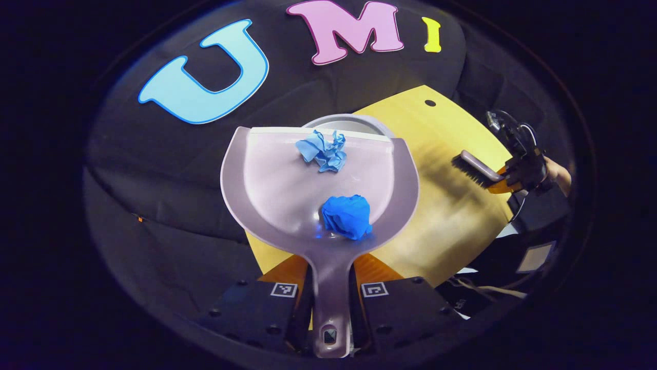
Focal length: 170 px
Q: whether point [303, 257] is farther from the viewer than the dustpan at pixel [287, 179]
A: Nope.
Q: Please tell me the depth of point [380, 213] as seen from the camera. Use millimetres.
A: The depth is 166 mm.
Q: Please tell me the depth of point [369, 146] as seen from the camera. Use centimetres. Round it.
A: 19 cm from the camera.
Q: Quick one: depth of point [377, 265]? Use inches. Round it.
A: Depth: 4 in.
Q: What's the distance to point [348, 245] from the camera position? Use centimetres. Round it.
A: Somewhere near 13 cm.
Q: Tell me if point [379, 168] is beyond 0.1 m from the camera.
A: Yep.
